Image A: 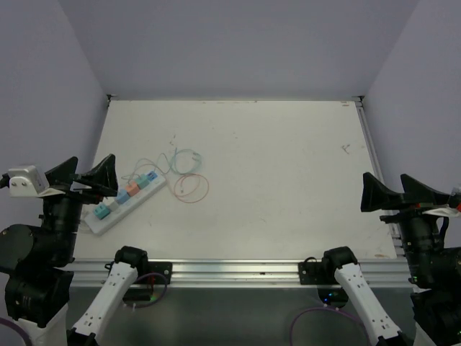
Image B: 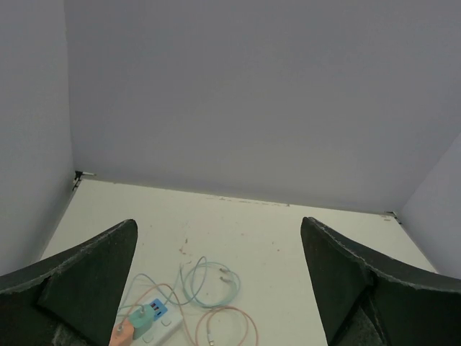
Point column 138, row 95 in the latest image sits 735 mm from the camera.
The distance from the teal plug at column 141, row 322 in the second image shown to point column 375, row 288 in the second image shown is 490 mm.
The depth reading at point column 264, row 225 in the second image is 852 mm.
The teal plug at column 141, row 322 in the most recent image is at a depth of 467 mm.
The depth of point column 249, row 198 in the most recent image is 982 mm.
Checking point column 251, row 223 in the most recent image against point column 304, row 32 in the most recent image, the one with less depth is point column 304, row 32 in the most recent image.
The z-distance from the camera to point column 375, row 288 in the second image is 74 mm.
